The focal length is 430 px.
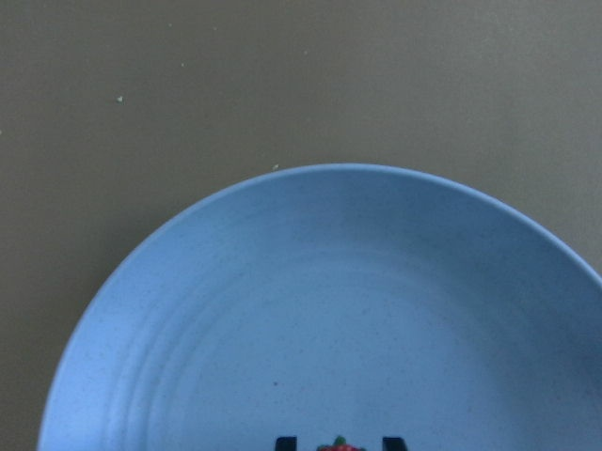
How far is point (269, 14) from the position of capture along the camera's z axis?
8.34 inches

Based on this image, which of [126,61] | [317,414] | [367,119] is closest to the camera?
[317,414]

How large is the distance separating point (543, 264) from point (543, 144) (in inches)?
2.37

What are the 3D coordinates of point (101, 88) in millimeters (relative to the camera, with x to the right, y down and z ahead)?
(-100, -68, 217)

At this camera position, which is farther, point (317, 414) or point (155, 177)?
point (155, 177)

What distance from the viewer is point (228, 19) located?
21.4 cm

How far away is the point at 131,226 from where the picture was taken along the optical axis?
8.01 inches

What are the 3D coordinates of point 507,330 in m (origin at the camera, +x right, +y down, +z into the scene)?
(0.079, 0.041, 0.167)

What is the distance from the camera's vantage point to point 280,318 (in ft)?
0.600

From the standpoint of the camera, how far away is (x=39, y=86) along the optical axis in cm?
22.2

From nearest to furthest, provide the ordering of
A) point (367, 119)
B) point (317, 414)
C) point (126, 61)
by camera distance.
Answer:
point (317, 414), point (367, 119), point (126, 61)

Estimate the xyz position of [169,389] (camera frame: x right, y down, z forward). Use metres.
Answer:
(-0.056, 0.070, 0.183)

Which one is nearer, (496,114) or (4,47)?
(496,114)

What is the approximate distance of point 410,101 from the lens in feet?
0.643

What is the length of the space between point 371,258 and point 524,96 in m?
0.099

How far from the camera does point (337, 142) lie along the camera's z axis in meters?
0.197

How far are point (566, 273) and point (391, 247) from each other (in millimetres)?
62

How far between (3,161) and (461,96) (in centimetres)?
22.4

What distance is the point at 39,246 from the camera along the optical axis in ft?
0.682

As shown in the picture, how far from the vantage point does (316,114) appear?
0.658 feet

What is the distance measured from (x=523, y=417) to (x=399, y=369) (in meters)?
0.049

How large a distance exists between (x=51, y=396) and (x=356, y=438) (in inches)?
4.57

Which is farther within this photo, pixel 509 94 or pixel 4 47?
pixel 4 47
